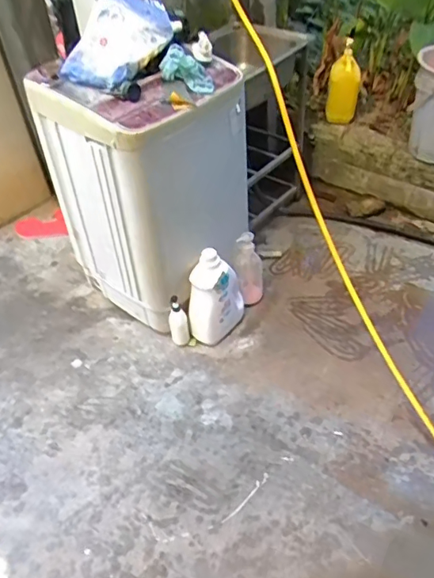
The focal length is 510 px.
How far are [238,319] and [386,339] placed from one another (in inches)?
21.03

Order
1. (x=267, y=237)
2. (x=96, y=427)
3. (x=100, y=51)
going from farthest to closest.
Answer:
(x=267, y=237) → (x=96, y=427) → (x=100, y=51)

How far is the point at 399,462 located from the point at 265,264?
99.0 cm

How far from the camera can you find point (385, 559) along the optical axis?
1.299m

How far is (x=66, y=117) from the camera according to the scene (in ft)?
4.747

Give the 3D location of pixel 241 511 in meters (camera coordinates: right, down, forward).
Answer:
(0.071, 0.628, 1.435)

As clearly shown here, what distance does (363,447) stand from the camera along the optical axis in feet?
5.051

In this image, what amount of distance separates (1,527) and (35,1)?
70.37 inches

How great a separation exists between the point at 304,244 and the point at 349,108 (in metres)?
0.801

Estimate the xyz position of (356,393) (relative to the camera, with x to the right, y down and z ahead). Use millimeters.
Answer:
(456, 340, 1662)

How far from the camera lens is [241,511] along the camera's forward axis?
4.699ft

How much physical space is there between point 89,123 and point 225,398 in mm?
943

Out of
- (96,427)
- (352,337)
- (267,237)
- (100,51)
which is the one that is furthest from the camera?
(267,237)

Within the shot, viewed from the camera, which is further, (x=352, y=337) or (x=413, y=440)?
(x=352, y=337)

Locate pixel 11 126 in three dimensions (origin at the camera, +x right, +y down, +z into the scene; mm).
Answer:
(-864, -683, 2193)

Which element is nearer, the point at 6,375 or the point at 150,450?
the point at 150,450

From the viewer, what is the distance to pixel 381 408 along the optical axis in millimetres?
1614

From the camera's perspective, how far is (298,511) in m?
1.417

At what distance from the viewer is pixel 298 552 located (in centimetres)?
132.3

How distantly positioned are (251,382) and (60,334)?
75.1 centimetres

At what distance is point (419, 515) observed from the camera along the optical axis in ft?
4.528

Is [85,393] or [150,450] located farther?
[85,393]

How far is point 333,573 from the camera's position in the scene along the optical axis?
4.198 feet
